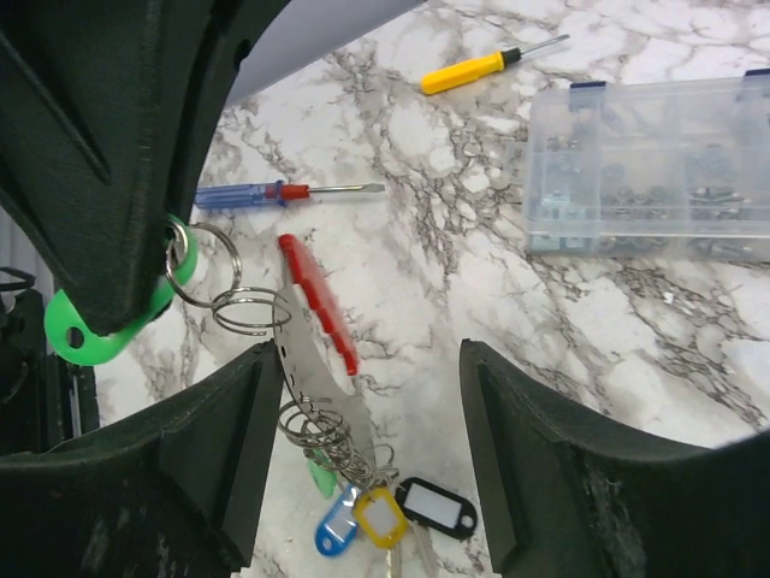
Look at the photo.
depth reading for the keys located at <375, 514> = 26.0 cm
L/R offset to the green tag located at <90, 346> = left by 7.2 cm
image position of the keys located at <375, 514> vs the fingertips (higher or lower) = lower
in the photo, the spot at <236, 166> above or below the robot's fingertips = above
